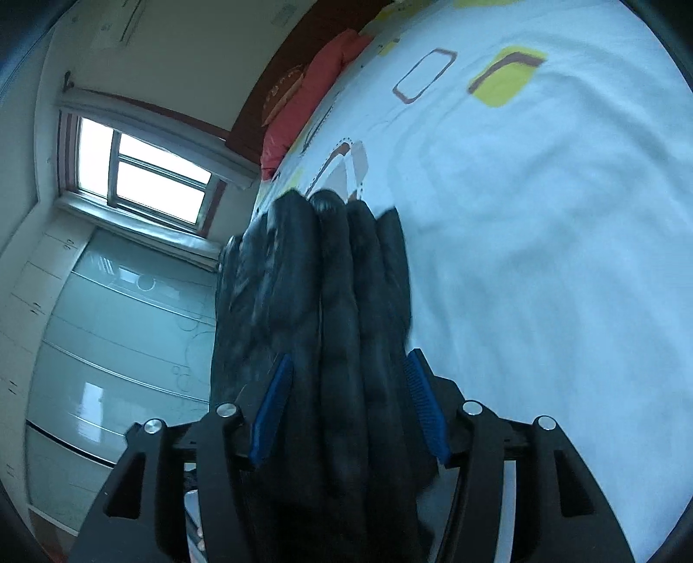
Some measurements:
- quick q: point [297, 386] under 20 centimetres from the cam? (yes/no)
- Yes.
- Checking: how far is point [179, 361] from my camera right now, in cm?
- 184.5 centimetres.
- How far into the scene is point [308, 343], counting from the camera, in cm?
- 13.8 centimetres.
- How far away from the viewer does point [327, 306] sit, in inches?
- 6.1 inches.
